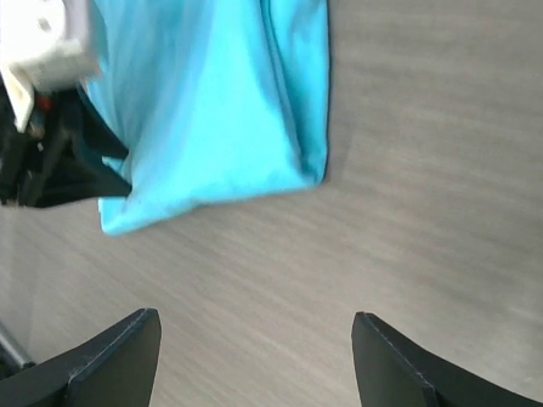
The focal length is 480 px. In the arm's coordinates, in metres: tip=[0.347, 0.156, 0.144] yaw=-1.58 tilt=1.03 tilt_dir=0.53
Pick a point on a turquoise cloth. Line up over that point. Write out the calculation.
Turquoise cloth: pixel (213, 89)
Spot straight below the gripper: (417, 291)
Offset right in the picture: about -0.125 m
Offset up in the picture: about 0.122 m
Picture right, in the arm's axes = (cos(yaw), sin(yaw)) = (cos(-1.58), sin(-1.58)) = (-0.009, -1.000)
Picture up, in the arm's axes = (-sin(yaw), cos(yaw)) = (1.000, -0.009)
Move = offset right * picture right + offset up * picture up = -0.125 * (-0.009, -1.000) + 0.122 * (1.000, -0.009) = (0.123, 0.124) m
Target = tip + move = (0.347, 0.156) + (0.123, 0.124) = (0.470, 0.280) m
Length of the move = sqrt(0.123^2 + 0.124^2) = 0.175 m
Lined up before moving (within 0.02 m)? 0.175 >= 0.02, so no
